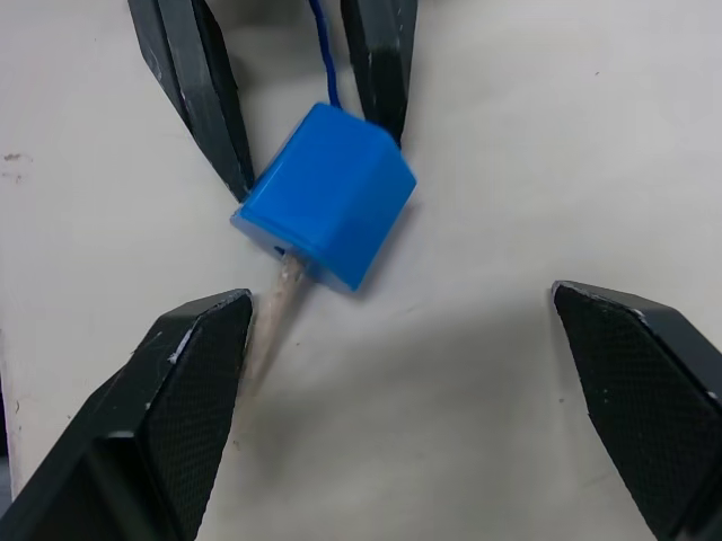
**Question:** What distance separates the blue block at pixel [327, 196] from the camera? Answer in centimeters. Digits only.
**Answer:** 9.0

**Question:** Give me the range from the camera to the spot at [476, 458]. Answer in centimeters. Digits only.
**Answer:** 9.8

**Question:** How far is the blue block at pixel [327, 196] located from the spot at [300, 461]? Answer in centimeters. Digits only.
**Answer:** 5.8

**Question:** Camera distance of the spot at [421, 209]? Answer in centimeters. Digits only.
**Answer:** 11.3

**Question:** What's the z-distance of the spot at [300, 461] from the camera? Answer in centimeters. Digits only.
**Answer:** 9.8

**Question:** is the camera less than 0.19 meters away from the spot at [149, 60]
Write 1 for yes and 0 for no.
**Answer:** 1

